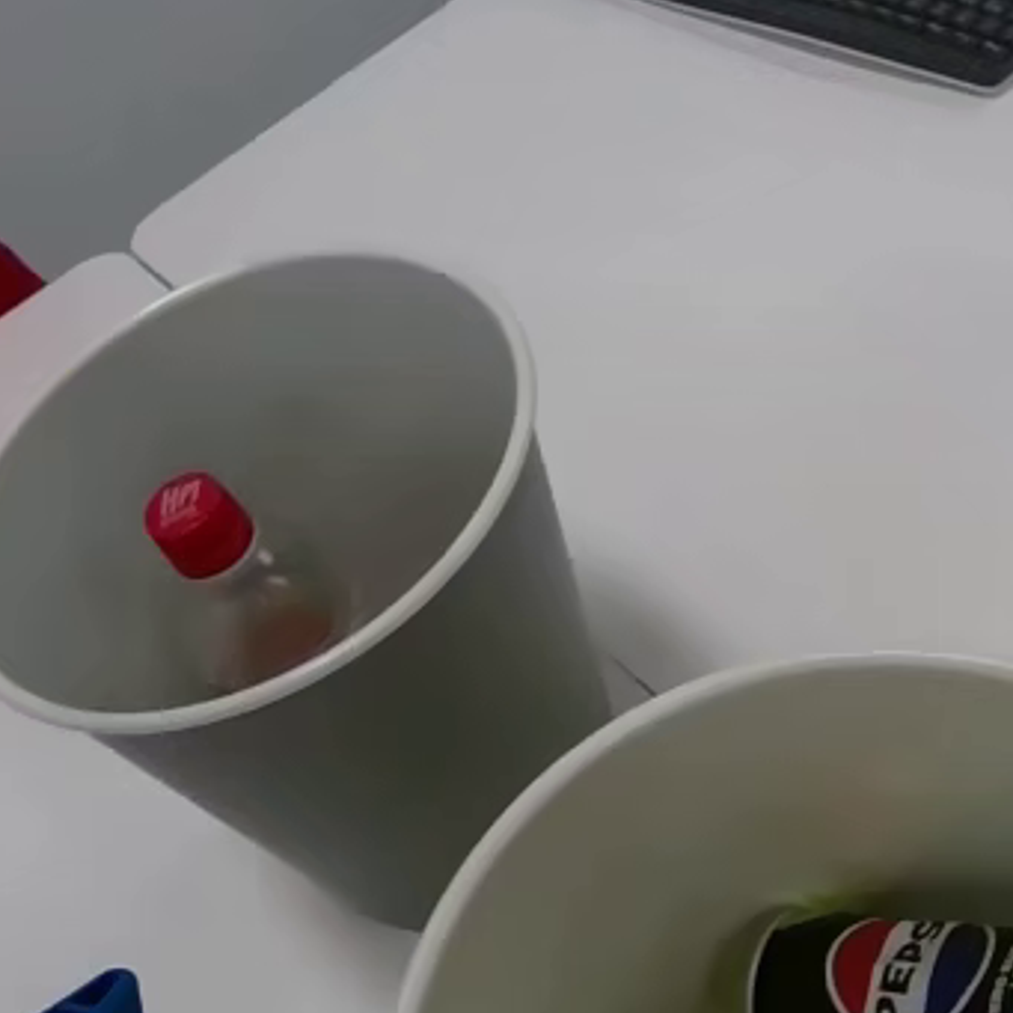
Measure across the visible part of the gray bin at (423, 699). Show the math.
Physical size ≈ 19.6 cm
Edges: (178, 795), (477, 295)
Size in the image = √((477 - 178)² + (795 - 295)²) = 583 px
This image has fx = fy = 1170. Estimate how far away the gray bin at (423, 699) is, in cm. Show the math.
Distance = focal length · physical size / size in the image = 1170 · 19.6 / 583 = 39.3 cm
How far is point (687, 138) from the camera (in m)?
0.796
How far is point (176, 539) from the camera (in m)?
0.395
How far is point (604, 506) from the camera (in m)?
0.630
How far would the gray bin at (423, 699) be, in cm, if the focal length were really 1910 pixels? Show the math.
Distance = focal length · physical size / size in the image = 1910 · 19.6 / 583 = 64.2 cm
